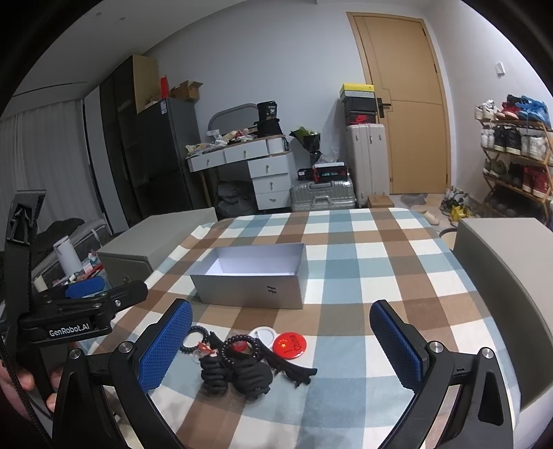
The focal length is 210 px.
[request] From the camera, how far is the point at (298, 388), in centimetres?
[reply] Roughly 19.4 cm.
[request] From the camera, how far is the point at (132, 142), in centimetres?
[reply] That's 184.1 cm.
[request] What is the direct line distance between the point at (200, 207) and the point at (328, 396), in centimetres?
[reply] It's about 221.3 cm.
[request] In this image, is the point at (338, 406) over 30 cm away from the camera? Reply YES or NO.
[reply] NO.
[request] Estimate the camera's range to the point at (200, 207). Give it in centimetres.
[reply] Depth: 212.7 cm.
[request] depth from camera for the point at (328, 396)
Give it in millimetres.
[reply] It's 178 mm away.
